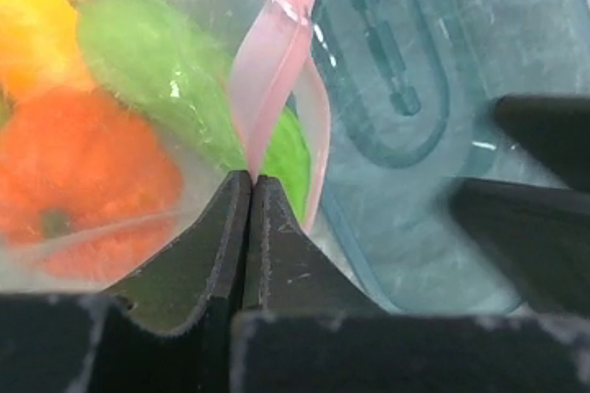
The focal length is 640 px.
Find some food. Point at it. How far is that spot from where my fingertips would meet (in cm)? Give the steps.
Where the fingertips would meet: pixel (257, 190), depth ≈ 14.9 cm
Food: pixel (76, 162), depth ≈ 24.3 cm
Ahead = object depth − fingertip depth = 24.3 − 14.9 = 9.4 cm
Right of the fingertips ≈ -7.3 cm
Down from the fingertips ≈ 0.1 cm
Straight-line distance = √(ahead² + right² + down²) = √(9.4² + (-7.3)² + 0.1²) = 11.9 cm
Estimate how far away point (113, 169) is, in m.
0.244
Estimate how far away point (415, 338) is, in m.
0.032
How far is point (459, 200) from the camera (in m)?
0.170
